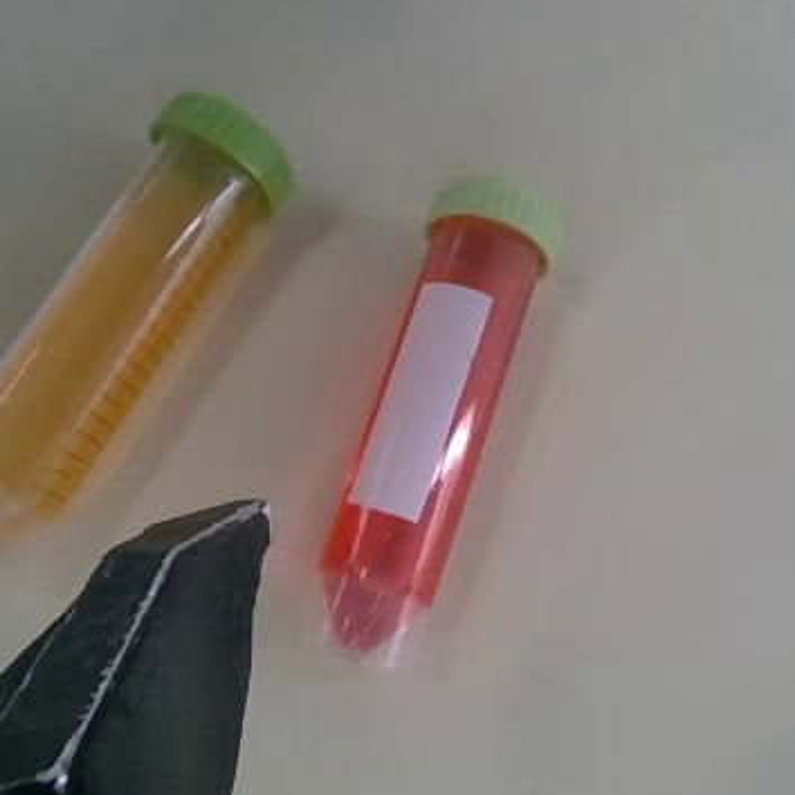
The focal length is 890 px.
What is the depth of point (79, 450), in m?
0.197
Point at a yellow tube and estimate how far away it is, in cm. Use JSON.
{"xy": [99, 387], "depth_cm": 19.8}
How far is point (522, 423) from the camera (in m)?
0.239
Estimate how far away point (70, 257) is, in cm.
22.5
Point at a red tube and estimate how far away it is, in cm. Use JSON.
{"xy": [425, 425], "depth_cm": 20.7}
